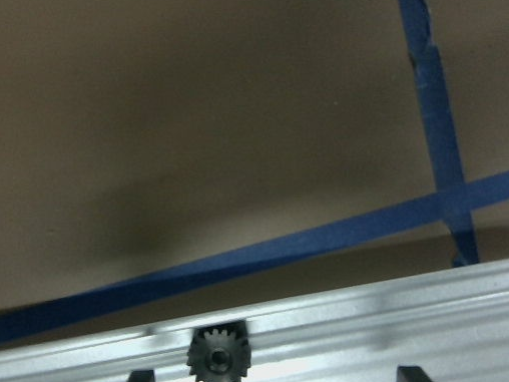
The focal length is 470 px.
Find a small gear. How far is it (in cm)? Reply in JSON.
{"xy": [218, 362], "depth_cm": 15.5}
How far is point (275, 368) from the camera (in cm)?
16.7
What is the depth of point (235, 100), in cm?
15.4
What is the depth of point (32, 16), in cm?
14.8
